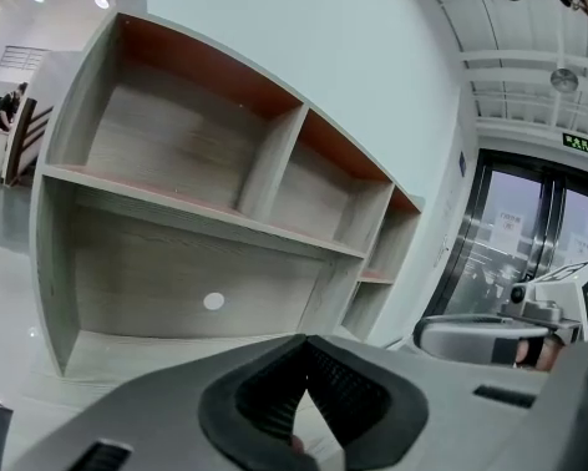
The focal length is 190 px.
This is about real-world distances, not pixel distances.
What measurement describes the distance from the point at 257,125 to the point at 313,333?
1.904 feet

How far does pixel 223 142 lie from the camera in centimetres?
34.0

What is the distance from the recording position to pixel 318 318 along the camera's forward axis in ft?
1.770

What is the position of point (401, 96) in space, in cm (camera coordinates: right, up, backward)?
(39.6, 53.2, -55.8)

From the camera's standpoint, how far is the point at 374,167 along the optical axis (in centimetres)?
41.0

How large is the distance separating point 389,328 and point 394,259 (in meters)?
0.939

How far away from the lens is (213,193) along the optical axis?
0.359 metres

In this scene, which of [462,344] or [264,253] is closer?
[462,344]

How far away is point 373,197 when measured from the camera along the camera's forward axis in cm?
48.3

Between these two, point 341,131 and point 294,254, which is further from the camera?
point 294,254

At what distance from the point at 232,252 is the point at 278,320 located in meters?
0.280

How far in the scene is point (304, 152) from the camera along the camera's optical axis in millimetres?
438

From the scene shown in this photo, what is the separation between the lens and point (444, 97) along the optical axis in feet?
2.465

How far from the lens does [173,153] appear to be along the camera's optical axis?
299 millimetres

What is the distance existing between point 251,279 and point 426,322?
409 millimetres

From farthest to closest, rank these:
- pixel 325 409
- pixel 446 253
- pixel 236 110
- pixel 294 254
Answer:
1. pixel 446 253
2. pixel 294 254
3. pixel 236 110
4. pixel 325 409

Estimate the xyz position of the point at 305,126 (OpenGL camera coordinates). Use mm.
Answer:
(21, 213, -339)

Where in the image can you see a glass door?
(532, 243)
